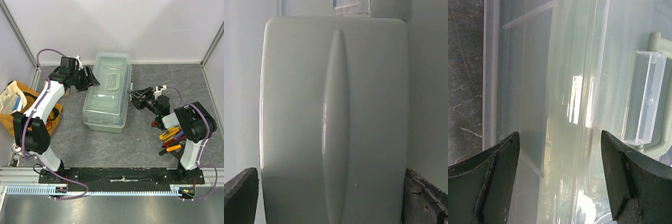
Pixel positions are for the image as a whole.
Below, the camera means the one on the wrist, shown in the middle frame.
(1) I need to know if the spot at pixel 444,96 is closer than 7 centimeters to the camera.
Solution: no
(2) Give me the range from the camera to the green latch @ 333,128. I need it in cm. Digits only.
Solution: 13
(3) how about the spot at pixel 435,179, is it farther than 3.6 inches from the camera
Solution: yes
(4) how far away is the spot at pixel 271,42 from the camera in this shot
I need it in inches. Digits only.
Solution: 5
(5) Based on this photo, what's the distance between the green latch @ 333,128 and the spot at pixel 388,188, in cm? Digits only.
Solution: 3
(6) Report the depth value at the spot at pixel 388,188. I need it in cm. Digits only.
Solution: 13
